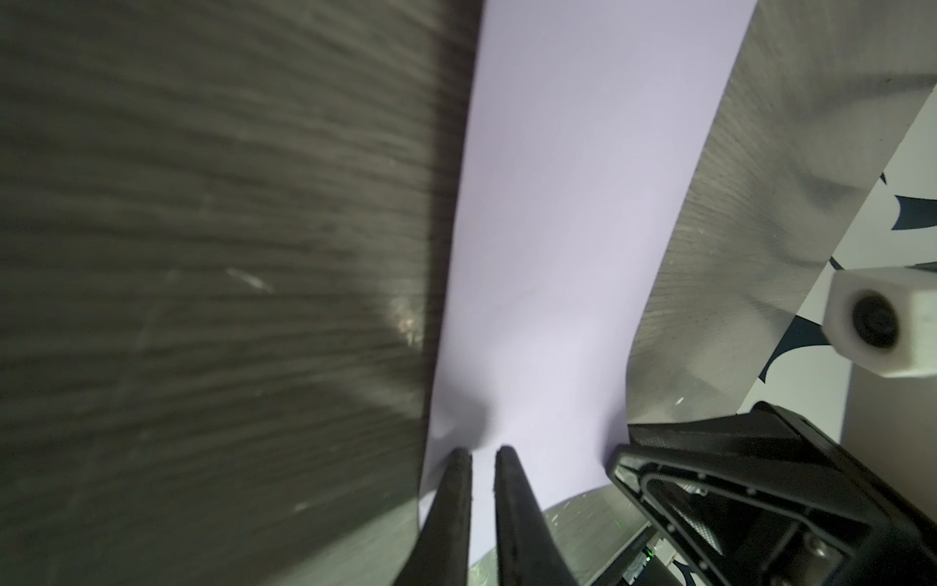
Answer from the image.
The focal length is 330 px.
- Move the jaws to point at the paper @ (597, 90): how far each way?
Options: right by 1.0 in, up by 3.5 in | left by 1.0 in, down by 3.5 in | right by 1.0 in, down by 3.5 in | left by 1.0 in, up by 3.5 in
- right by 1.0 in, up by 3.5 in
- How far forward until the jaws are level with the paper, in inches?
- 0.5 in
